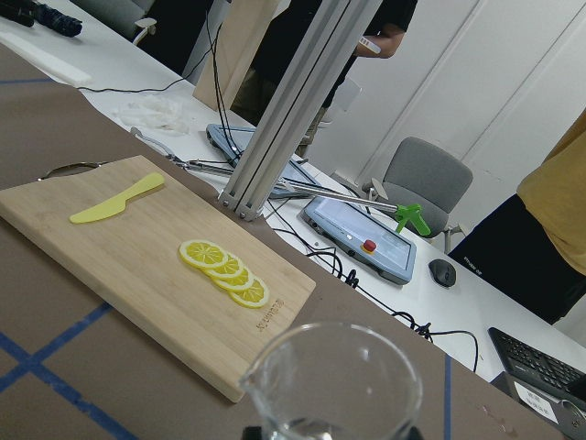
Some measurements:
Q1. Is pixel (163, 125) nearer than 30 inches to the camera or not?
A1. No.

Q2. Is pixel (512, 392) or is pixel (537, 102) the farther one from the camera?
A2. Pixel (537, 102).

Q3. depth of pixel (86, 216)
Roughly is fine.
A3. Approx. 19 inches.

Q4. depth of pixel (516, 142)
Roughly is fine.
A4. Approx. 89 inches.

